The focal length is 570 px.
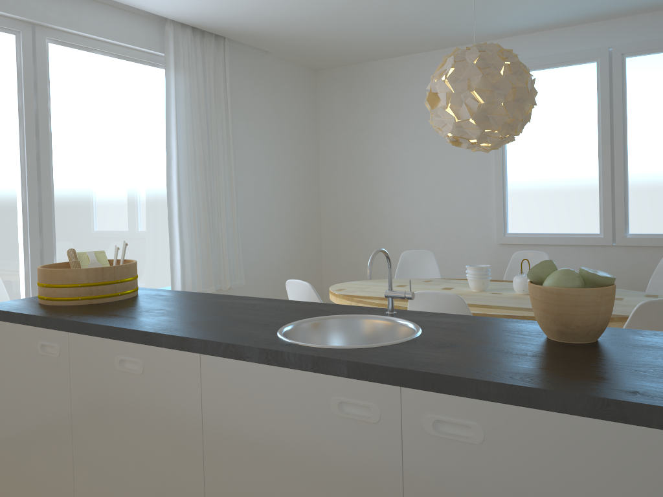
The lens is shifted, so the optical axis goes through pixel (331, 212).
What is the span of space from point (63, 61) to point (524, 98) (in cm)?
290

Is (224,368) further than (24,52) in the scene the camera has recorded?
No

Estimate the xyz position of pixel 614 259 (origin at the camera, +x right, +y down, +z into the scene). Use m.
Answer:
(2.28, 0.38, 4.61)

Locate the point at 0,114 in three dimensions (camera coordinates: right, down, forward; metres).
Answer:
(-1.96, -0.58, 3.39)

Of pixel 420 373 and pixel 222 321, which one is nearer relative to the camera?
pixel 420 373

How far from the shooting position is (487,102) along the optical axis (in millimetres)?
3107

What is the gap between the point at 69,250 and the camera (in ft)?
8.14

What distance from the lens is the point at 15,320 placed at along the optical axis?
2.05 meters

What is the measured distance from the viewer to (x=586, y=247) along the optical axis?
472 centimetres

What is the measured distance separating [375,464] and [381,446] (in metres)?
0.05

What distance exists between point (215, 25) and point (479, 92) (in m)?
2.29

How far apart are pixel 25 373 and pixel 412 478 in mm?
1483

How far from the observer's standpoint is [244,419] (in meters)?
1.48

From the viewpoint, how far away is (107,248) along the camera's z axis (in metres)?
3.99

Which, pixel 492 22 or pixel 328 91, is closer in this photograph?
pixel 492 22

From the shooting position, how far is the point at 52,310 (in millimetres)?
2053

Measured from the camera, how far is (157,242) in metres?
4.37

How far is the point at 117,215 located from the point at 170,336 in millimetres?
2691

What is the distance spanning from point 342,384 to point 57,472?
1.24m

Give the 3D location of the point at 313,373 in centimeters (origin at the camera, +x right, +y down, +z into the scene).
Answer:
(-4, 38, 136)

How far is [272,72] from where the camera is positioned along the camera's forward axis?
545 centimetres

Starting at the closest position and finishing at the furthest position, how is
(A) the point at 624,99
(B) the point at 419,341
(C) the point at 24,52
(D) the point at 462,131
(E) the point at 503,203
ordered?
(B) the point at 419,341
(D) the point at 462,131
(C) the point at 24,52
(A) the point at 624,99
(E) the point at 503,203

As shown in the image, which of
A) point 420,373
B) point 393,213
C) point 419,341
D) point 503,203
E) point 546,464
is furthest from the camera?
point 393,213
